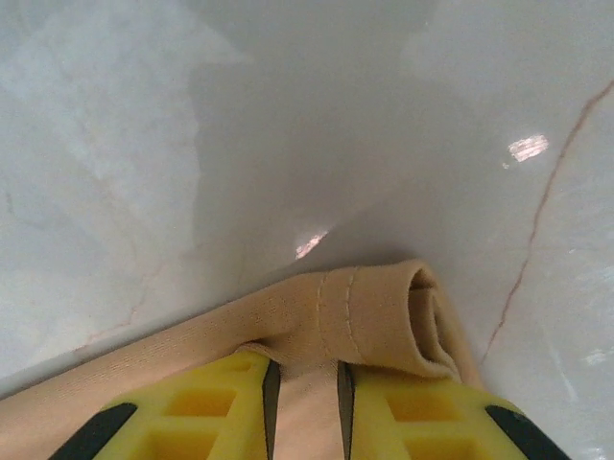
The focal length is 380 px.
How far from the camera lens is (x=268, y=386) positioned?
0.076 meters

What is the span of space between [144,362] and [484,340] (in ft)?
0.261

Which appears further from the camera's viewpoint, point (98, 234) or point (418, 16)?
point (98, 234)

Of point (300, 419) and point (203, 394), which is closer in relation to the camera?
point (203, 394)

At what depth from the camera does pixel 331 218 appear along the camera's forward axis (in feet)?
0.227

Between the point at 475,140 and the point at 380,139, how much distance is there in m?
0.015

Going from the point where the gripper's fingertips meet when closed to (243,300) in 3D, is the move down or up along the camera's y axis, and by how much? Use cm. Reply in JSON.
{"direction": "up", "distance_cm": 1.9}

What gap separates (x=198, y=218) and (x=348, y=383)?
0.045 metres

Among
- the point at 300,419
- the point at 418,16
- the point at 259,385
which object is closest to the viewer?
the point at 418,16

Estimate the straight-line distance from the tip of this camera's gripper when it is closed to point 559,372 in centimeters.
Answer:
6.3

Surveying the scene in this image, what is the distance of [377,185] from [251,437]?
0.046m

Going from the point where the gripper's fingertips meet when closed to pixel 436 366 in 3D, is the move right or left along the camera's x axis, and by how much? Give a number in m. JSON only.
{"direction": "right", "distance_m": 0.023}

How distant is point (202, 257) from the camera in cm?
7.6

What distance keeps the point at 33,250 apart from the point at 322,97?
2.61 inches

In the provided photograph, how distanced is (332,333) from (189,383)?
0.029 m

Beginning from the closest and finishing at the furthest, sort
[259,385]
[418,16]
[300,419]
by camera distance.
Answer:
[418,16], [259,385], [300,419]

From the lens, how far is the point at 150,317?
0.287 ft

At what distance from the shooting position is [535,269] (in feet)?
0.245

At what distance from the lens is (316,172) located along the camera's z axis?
64mm

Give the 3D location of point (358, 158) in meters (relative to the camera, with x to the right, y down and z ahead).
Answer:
(0.009, -0.012, 0.062)

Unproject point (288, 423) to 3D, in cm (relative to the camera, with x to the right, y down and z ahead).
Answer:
(-0.4, 5.0, 9.7)

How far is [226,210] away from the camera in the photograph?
69 mm

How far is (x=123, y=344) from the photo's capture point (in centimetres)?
9.4

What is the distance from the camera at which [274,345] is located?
0.080 meters

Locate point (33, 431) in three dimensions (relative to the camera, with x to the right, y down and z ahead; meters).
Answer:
(-0.073, 0.054, 0.101)

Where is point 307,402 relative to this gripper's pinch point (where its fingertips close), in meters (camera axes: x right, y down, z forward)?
(-0.001, 0.009, -0.001)
